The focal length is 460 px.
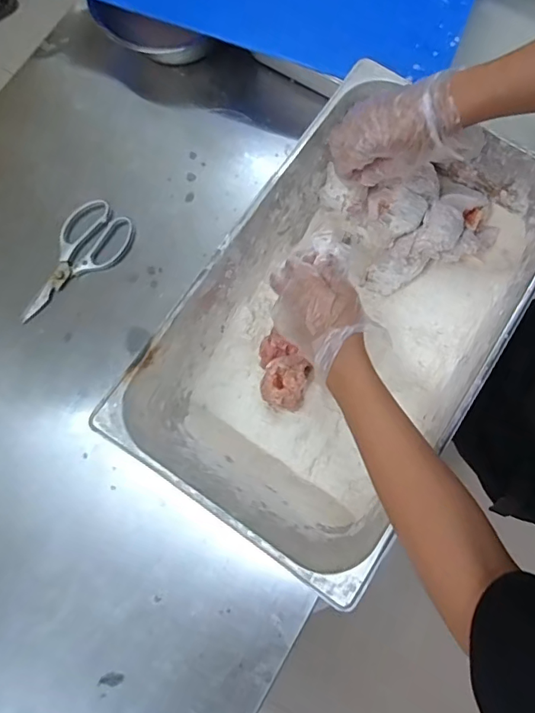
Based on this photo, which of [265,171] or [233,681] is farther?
[265,171]

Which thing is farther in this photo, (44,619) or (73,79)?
(73,79)

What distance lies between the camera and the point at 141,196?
2.364ft

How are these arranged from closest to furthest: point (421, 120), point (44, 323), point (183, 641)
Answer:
1. point (421, 120)
2. point (183, 641)
3. point (44, 323)

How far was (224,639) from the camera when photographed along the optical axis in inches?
24.49

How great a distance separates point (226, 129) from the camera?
2.334ft

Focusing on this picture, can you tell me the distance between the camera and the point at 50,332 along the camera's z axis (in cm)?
72.2

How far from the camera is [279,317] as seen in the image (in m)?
0.515

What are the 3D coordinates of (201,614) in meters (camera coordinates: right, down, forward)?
(-0.065, 0.310, 0.631)

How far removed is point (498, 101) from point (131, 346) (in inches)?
21.81

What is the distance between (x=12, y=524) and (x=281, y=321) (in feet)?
1.498

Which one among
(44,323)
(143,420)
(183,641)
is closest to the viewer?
(143,420)

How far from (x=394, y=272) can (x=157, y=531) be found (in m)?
0.459

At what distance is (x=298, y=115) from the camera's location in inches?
27.13

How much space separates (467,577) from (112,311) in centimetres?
56.7

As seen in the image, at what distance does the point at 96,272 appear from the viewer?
71.5 cm

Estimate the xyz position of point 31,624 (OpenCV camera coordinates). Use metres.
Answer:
(-0.270, 0.321, 0.682)

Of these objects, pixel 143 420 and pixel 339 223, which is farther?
pixel 339 223

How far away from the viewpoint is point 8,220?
0.748 m

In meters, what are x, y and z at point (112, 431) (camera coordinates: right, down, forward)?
(-0.144, 0.070, 0.526)

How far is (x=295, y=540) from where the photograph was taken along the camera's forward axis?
0.515 m

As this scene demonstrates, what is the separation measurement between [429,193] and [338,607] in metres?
0.488

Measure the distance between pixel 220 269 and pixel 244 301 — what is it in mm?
102
